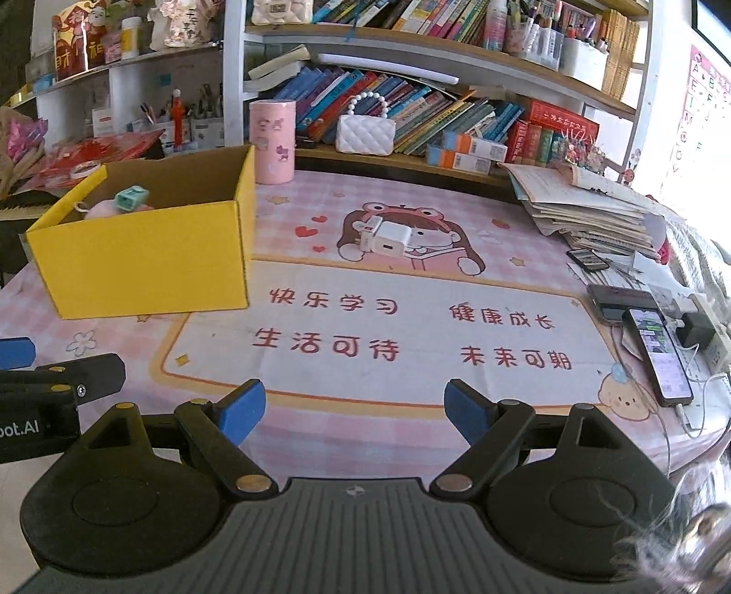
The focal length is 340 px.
Query: If I drew a straight line from the small teal gadget at 133,197 to the yellow cardboard box at 146,265, how long would it be? Reply in plain English.
Result: A straight line from the small teal gadget at 133,197 to the yellow cardboard box at 146,265 would be 3.2 inches long.
Query: depth of the white quilted purse at 366,133
Reply in plain English.
Result: The distance from the camera to the white quilted purse at 366,133 is 26.7 inches.
Query: How far away from the viewer does the pink cylinder tin at 273,142 sit? Reply in plain English.
Result: Looking through the camera, the pink cylinder tin at 273,142 is about 22.8 inches away.
Query: Find the distance between the pink plush toy at 108,209 and the camera. Reply in plain English.
Result: The range from the camera to the pink plush toy at 108,209 is 11.4 inches.
